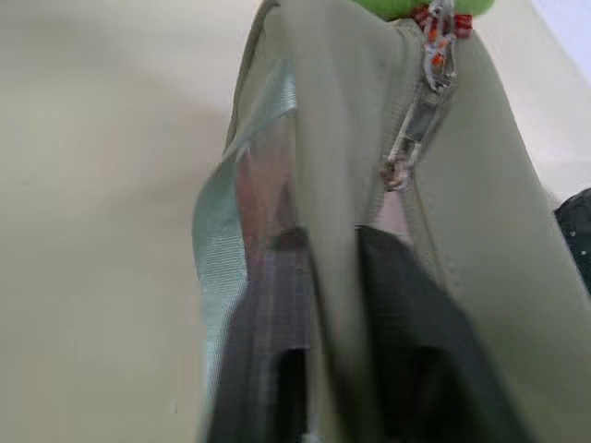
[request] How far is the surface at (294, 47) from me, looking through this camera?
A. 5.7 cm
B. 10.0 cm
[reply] B
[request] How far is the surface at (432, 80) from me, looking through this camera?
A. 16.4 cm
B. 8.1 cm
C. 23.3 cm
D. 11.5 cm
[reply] D
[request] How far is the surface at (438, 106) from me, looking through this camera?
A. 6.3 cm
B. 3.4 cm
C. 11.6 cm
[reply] C
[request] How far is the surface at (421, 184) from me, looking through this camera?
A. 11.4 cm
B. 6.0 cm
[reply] A
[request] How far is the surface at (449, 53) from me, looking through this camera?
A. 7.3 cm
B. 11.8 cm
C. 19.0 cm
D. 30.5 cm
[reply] B
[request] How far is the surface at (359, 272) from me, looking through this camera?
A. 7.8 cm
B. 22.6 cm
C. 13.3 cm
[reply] A
